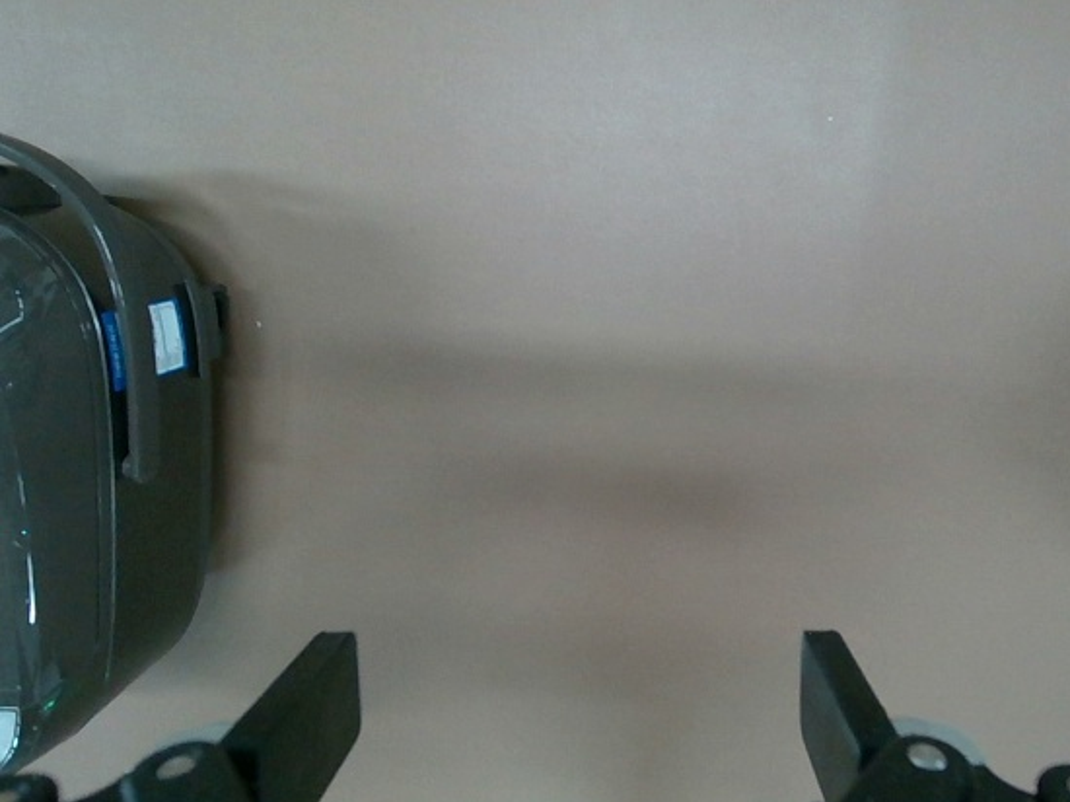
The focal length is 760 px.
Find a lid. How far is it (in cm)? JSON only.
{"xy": [53, 382], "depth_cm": 41.1}
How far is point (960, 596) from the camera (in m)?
0.577
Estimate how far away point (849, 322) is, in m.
0.544
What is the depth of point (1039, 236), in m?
0.528
